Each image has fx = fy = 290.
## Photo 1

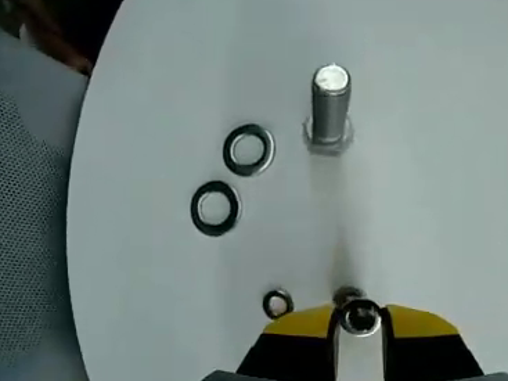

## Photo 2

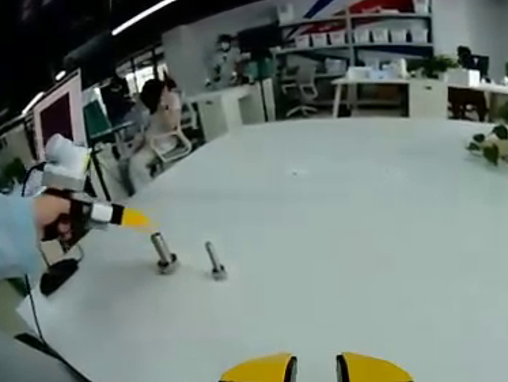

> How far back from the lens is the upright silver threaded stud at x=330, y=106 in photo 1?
Roughly 134 mm
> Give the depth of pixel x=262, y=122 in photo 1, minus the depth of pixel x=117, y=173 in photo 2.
-2108 mm
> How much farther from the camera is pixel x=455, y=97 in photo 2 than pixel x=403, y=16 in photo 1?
2692 mm
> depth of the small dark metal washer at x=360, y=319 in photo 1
Roughly 116 mm
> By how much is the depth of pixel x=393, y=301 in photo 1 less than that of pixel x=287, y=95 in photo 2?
5082 mm
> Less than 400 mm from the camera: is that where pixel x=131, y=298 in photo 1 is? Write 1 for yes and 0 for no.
1
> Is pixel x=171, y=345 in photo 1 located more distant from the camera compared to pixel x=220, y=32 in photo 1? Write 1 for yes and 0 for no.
0
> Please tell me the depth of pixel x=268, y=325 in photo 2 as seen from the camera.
Roughly 308 mm
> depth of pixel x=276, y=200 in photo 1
Roughly 186 mm
